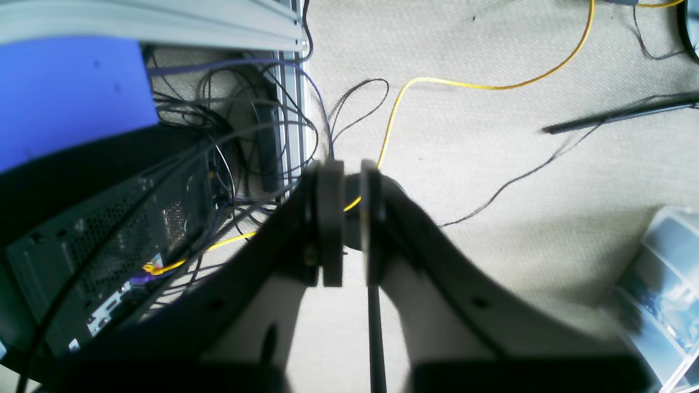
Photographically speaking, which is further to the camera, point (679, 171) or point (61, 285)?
point (679, 171)

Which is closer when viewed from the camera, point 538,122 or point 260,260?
point 260,260

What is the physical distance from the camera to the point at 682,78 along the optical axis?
1.963 feet

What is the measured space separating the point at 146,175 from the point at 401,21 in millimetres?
525

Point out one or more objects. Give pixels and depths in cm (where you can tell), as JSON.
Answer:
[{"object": "yellow cable", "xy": [471, 85]}, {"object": "computer case", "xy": [99, 234], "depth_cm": 38.1}]

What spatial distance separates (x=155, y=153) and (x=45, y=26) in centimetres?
45.4

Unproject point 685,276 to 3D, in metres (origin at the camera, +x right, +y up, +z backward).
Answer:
(0.772, -0.184, -0.674)

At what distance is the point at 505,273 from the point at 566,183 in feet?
0.925

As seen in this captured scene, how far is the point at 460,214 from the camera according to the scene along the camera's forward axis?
2.459 feet

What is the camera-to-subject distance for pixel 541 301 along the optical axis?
857mm

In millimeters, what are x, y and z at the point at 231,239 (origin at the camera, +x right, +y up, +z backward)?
(-290, -105, -731)

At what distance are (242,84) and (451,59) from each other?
429 millimetres

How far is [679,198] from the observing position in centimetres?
70.6

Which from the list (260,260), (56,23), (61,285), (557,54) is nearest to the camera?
(260,260)

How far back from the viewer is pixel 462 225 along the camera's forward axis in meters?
0.762

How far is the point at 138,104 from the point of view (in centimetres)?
13.8

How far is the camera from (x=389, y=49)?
597 mm

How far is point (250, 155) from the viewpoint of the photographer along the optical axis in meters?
0.682
